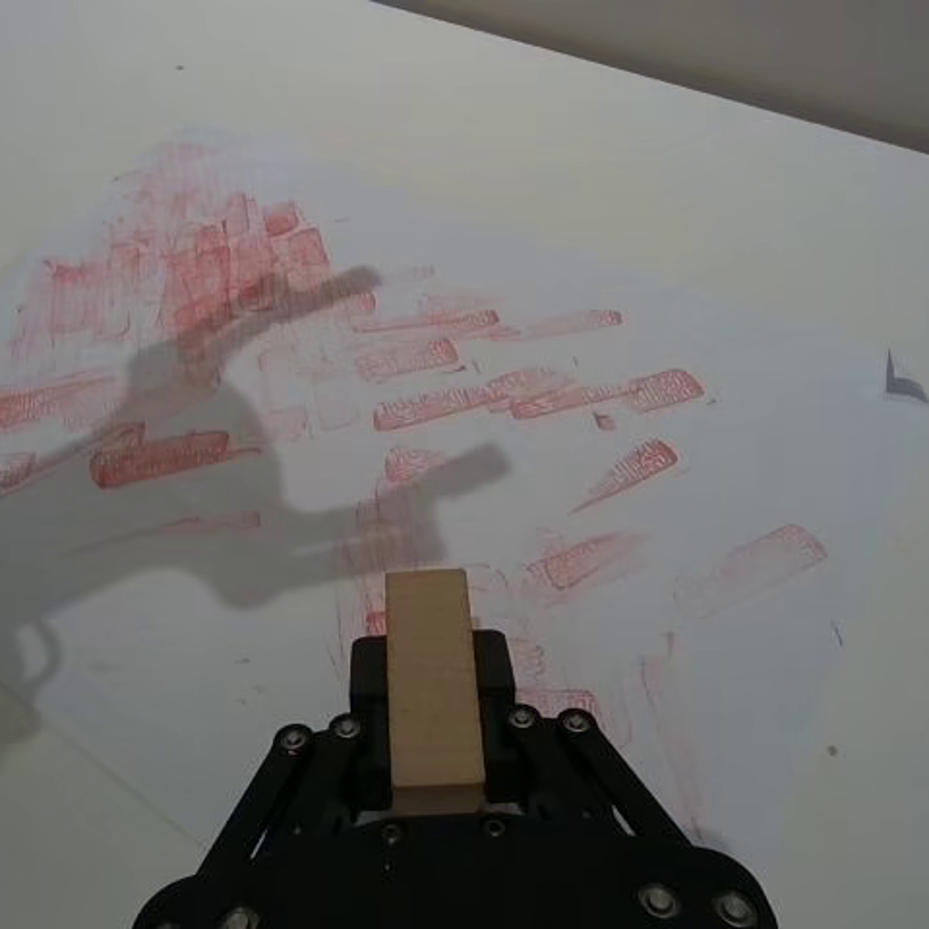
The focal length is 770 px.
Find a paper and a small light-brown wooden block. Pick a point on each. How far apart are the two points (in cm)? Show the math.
Paper: at (271, 386), depth ≈ 24.0 cm
Small light-brown wooden block: at (432, 666), depth ≈ 14.8 cm
Offset in the image plane ≈ 8.0 cm
Depth offset = 24.0 - 14.8 = 9.2 cm
Distance = √(offset in the image plane² + depth offset²) = √(8.0² + 9.2²) = 12.2 cm
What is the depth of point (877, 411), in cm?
21.9
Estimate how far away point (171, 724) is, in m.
0.184
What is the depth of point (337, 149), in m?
0.300
